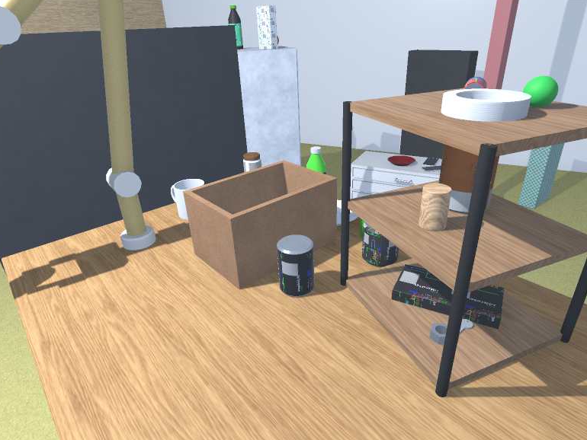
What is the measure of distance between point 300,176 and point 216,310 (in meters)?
0.411

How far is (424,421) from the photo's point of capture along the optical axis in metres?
0.534

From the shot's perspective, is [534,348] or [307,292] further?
[307,292]

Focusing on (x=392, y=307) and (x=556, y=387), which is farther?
(x=392, y=307)

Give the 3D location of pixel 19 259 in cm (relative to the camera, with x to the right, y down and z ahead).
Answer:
(-69.1, 10.1, 96.7)

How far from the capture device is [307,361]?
638 millimetres

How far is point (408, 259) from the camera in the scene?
896mm

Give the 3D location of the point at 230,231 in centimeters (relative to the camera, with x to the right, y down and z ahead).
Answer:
(-12.5, 2.3, 76.0)

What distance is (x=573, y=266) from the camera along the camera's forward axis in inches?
81.55

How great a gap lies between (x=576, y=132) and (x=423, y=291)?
0.377 metres

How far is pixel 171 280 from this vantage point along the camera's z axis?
33.86 inches

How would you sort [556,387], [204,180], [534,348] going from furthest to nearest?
1. [204,180]
2. [534,348]
3. [556,387]

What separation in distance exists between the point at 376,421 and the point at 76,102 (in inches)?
42.97

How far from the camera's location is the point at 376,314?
2.344 feet

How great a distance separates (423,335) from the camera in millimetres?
659

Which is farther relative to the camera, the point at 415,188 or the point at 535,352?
the point at 415,188

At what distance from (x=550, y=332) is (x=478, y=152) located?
0.428 m

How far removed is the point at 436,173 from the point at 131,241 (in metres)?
1.792

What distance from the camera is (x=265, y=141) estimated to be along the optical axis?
1950mm

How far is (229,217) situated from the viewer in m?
0.748

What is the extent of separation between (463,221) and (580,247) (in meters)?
0.160

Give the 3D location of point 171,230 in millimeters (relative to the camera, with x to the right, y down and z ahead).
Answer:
(-341, 29, 1076)

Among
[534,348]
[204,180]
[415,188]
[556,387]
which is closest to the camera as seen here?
[556,387]
